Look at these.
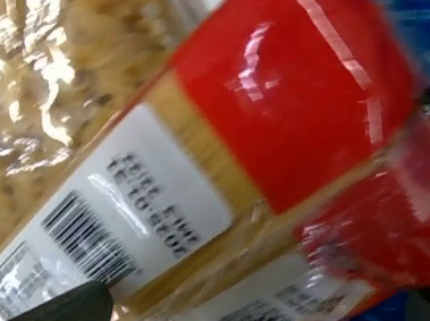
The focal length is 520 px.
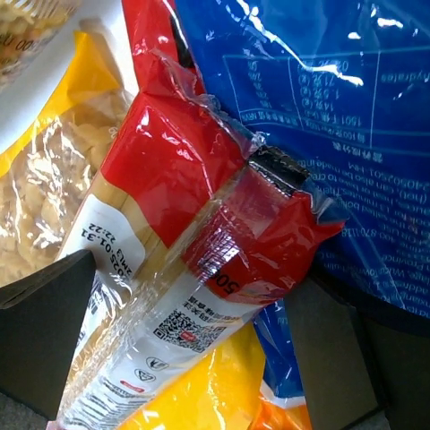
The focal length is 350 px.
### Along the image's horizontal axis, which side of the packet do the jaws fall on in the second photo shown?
right

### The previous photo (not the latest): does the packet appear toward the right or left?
right

